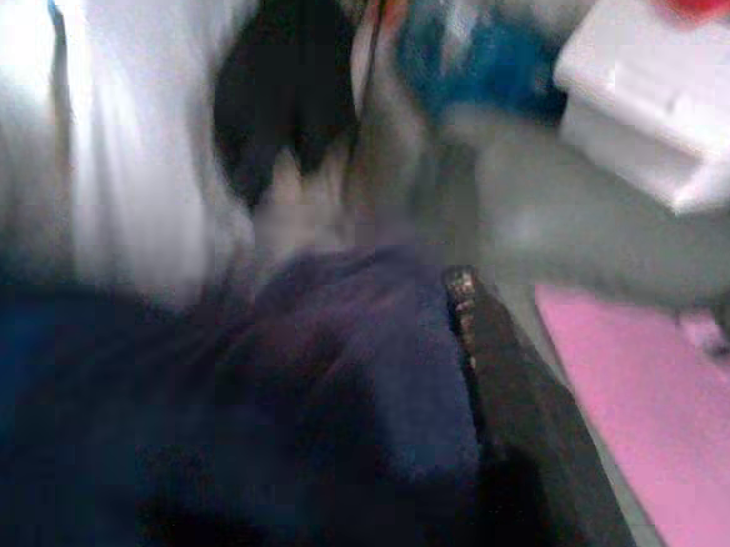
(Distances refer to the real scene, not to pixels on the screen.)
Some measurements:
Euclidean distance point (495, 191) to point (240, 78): 477 mm
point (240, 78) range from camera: 864 mm
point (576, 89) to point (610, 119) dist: 85 mm
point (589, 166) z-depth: 916 mm
